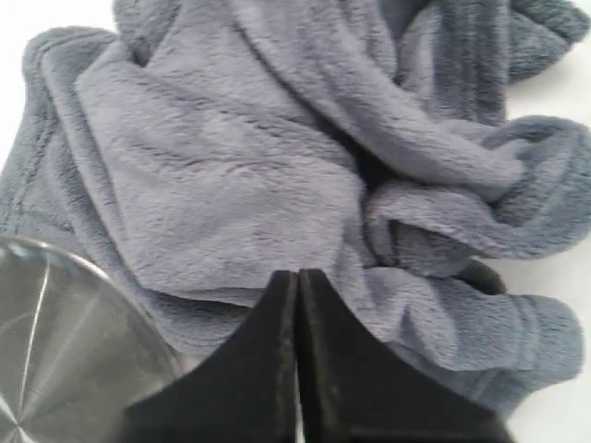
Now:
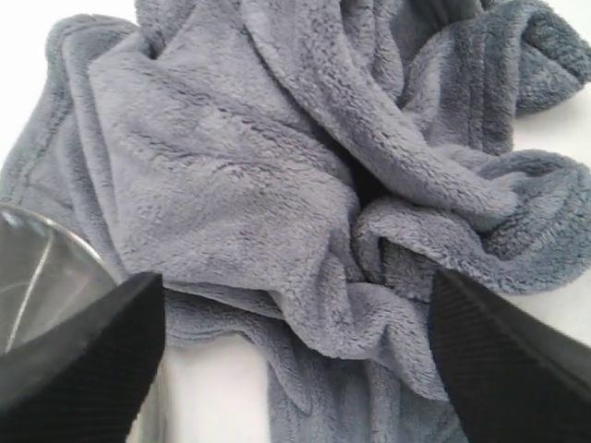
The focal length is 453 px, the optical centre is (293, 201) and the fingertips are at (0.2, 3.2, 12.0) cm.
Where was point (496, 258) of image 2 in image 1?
[509, 226]
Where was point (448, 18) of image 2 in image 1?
out of view
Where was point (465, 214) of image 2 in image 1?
[475, 187]
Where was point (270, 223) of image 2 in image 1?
[283, 220]
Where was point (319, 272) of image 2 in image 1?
[337, 262]
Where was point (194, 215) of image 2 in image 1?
[206, 222]
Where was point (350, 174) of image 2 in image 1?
[355, 162]
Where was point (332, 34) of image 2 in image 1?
[331, 21]
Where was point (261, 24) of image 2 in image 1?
[255, 18]
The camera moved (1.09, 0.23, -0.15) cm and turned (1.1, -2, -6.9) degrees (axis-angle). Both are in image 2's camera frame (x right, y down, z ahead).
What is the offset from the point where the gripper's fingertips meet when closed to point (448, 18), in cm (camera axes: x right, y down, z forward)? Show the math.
Match in image 1: out of view, so can't triangulate
Estimated depth ≈ 23.5 cm
Right of the camera ≈ 7.9 cm
Down from the camera ≈ -9.3 cm
From the fingertips = (right, down, depth) − fingertips = (7.9, -9.3, 23.5) − (0.2, 3.2, 12.0) = (7.7, -12.5, 11.5) cm
If I closed now, would that point be between the fingertips? no
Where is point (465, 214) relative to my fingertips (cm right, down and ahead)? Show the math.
Match in image 1: (475, 187)
Lens distortion: small
Without the rotation = (475, 187) rotated by (-1.1, 2, 6.9) degrees = (493, 219)
Parallax in x = 493 − 465 = 28 px
Pixels from centre = 493 − 293 = 200 px
Depth = (focal length × move right − pixels from centre × move ahead) / parallax = (453 × 1.09 − 200 × (-0.15)) / 28 = (493.77 − (-30)) / 28 = 523.77 / 28 = 18.7 cm
Right of the camera = (x − centre x) × depth / focal length = (465 − 293) × 18.7 / 453 = 7.1 cm
Down from the camera = (y − centre y) × depth / focal length = (214 − 201) × 18.7 / 453 = 0.5 cm
From the fingertips = (right, down, depth) − fingertips = (7.1, 0.5, 18.7) − (0.2, 3.2, 12.0) = (6.9, -2.7, 6.7) cm
If I closed now, would that point be between the fingertips? no
